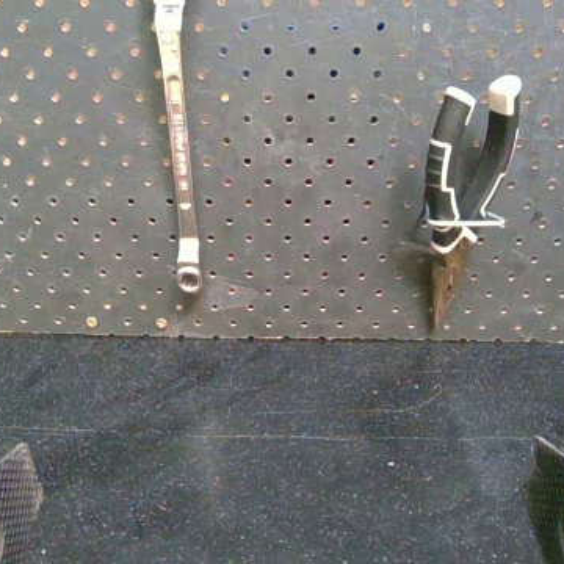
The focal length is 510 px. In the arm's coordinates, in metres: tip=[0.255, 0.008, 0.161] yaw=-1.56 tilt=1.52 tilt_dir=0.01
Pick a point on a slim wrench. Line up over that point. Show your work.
Slim wrench: pixel (176, 141)
Where the gripper would land: below the image
Error right in the image: about -0.070 m
Error up in the image: about 0.239 m
Image right, in the arm's axes = (cos(yaw), sin(yaw)) = (cos(-1.56), sin(-1.56)) = (0.011, -1.000)
Image up, in the arm's axes = (-sin(yaw), cos(yaw)) = (1.000, 0.011)
Move = error right * image right + error up * image up = -0.070 * (0.011, -1.000) + 0.239 * (1.000, 0.011) = (0.238, 0.073) m
Goal = tip + move = (0.255, 0.008) + (0.238, 0.073) = (0.493, 0.081) m
Length of the move = sqrt(0.238^2 + 0.073^2) = 0.249 m
Lined up to begin with (within 0.02 m)? 0.249 >= 0.02, so no
